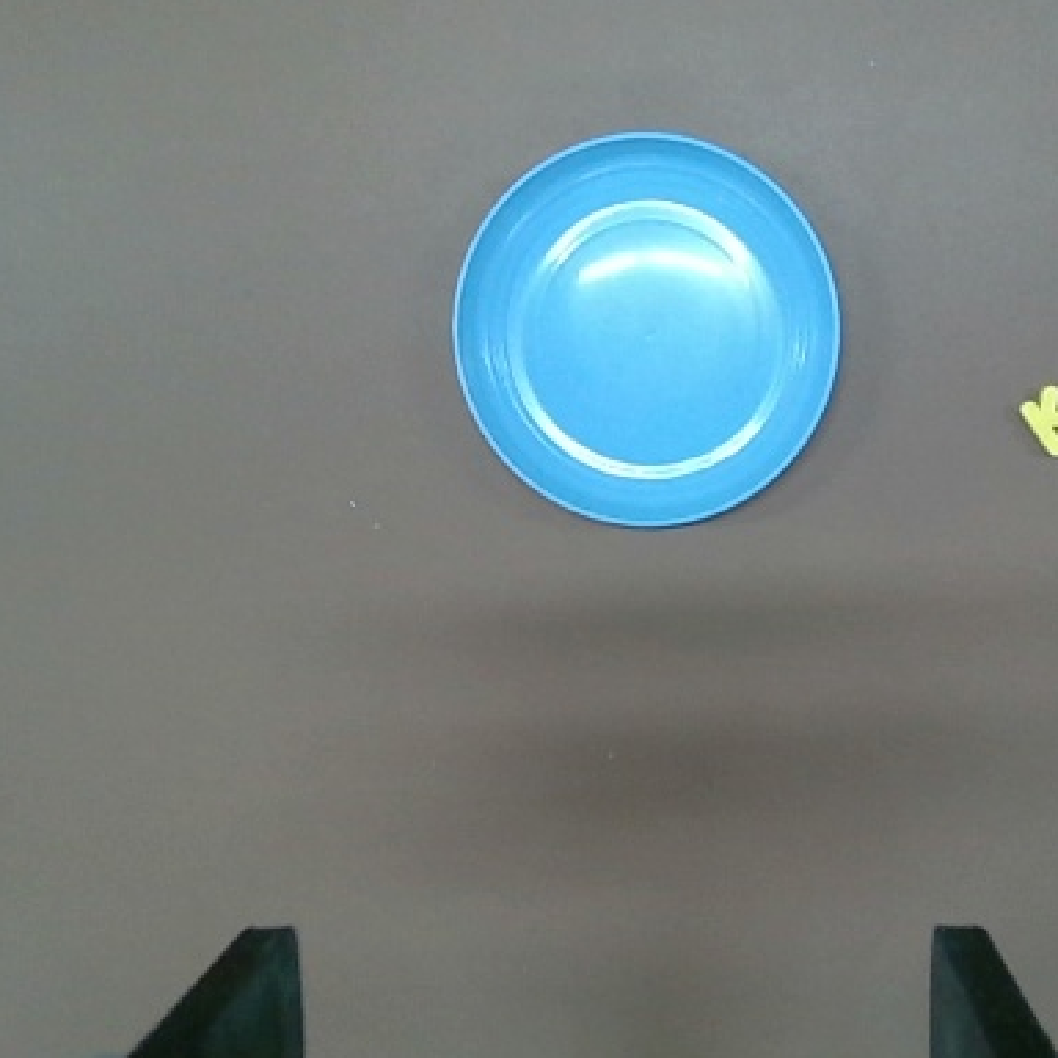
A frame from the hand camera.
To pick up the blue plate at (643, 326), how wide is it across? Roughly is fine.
20 centimeters
